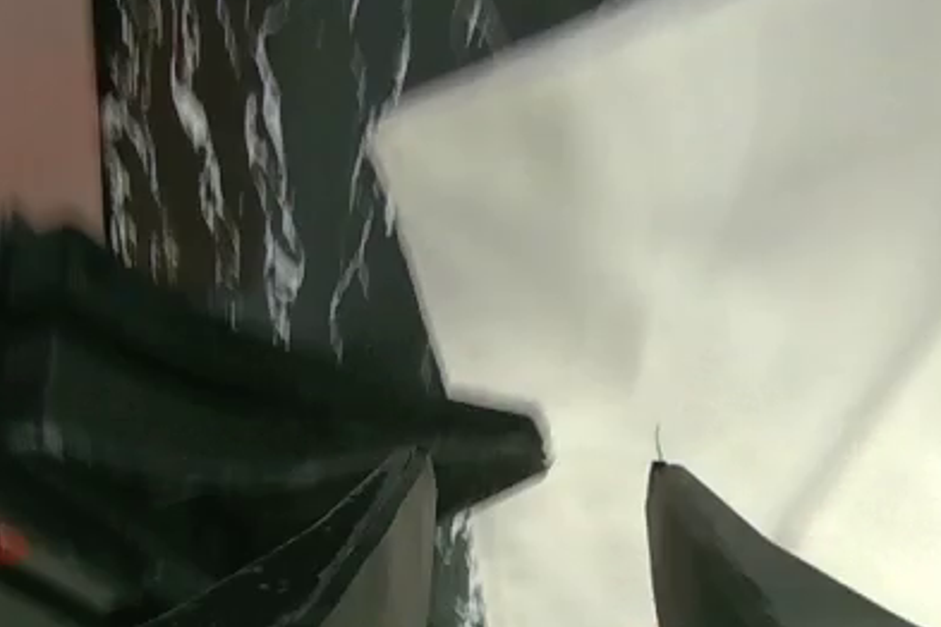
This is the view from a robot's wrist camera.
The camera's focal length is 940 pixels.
> Camera-to-cloth at [891, 223] range, in cm?
20.7 centimeters
> Is the cloth at [891, 223] to your left, gripper-wise?
No
